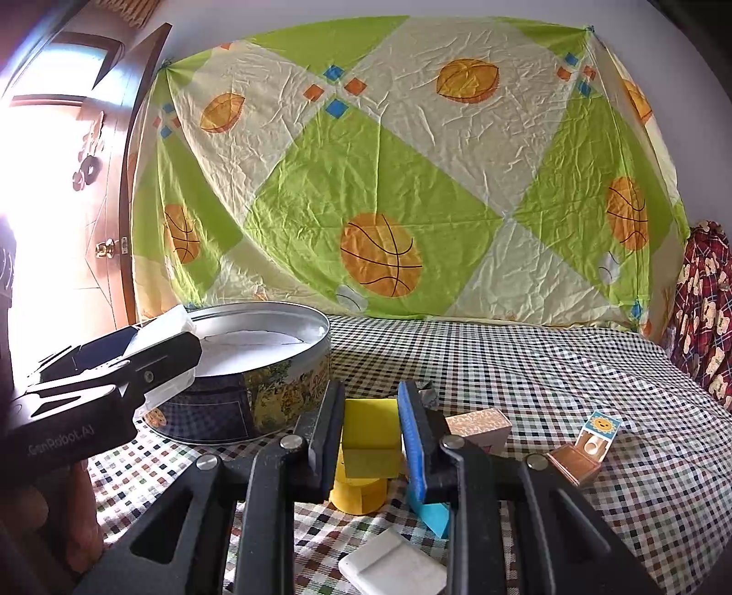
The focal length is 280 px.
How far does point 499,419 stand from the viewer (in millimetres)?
182

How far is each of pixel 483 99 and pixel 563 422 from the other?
1.847 ft

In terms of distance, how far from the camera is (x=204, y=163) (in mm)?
529

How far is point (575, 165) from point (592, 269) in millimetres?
216

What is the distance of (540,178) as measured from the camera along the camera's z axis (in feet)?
1.38

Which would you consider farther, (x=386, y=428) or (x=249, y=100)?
(x=249, y=100)

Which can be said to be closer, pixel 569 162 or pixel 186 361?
pixel 186 361

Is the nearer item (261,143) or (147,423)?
(147,423)

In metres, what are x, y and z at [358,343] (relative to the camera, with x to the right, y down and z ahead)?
(-0.017, 0.046, 0.452)

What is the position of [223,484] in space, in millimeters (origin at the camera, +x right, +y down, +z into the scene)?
(-39, 45, 58)

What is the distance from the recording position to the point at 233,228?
0.58m

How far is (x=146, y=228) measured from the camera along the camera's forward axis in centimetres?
60.3

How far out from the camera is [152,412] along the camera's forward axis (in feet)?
0.62

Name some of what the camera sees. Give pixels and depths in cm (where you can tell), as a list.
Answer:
- tin (256, 366)
- doorway (41, 192)
- yellow block (369, 424): 10.2 cm

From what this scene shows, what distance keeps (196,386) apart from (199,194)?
0.60m

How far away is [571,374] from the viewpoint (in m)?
0.31

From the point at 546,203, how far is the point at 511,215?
0.271 feet

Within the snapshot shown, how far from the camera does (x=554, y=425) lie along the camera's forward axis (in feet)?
0.71
